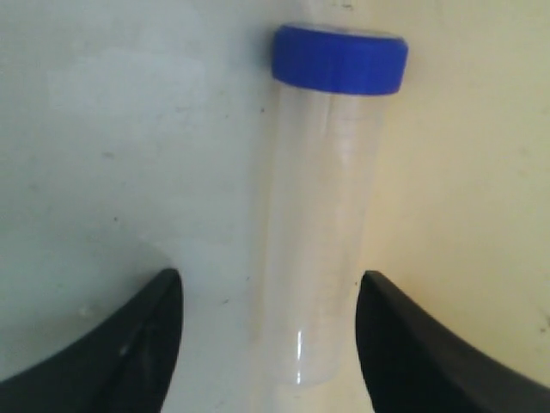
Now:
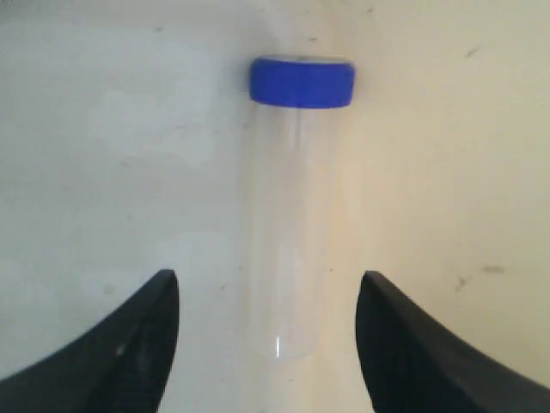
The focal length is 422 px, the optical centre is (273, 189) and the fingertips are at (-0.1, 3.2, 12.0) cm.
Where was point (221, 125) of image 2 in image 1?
[232, 108]
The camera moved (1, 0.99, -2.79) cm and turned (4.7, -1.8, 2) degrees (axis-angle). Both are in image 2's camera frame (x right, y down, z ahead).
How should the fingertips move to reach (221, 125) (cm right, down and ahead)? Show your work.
In image 1: (232, 108)
Lens distortion: small
Corrected for the turn = (232, 108) rotated by (-4.7, 1.8, -2) degrees = (244, 145)
Disparity in x = 244 - 221 = 23 px
Pixels from centre = 244 - 273 = -29 px
Depth = (focal length * move right - pixels from centre * move ahead) / disparity = (422 * 1 - (-29) * (-2.79)) / 23 = (422 - 80.91) / 23 = 341.09 / 23 = 14.8 cm
Right of the camera = (x - centre x) * depth / focal length = (221 - 273) * 14.8 / 422 = -1.8 cm
Down from the camera = (y - centre y) * depth / focal length = (125 - 189) * 14.8 / 422 = -2.2 cm
Offset = (right, down, depth) - fingertips = (-1.8, -2.2, 14.8) - (-0.1, 3.2, 12.0) = (-1.7, -5.4, 2.8) cm
Would closing now pinch that exact spot? no
